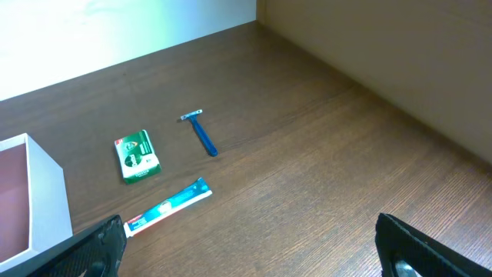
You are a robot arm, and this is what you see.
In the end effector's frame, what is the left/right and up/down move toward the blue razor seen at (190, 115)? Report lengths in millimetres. 110 millimetres to the left and 96 millimetres down.
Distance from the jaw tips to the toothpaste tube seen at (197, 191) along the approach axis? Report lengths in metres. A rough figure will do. 0.24 metres.
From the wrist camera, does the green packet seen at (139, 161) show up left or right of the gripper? Left.
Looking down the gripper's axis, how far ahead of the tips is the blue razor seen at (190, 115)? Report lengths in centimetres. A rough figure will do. 40 centimetres.
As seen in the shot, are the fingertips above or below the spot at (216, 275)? Above.
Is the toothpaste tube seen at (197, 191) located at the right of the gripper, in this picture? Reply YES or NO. NO.
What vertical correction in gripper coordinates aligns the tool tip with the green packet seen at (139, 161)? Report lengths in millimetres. 131 millimetres down.
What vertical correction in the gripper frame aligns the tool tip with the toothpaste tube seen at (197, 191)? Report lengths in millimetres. 164 millimetres down.
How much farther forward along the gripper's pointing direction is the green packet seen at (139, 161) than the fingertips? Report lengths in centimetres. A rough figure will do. 28 centimetres.
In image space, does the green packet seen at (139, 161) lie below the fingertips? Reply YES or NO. NO.
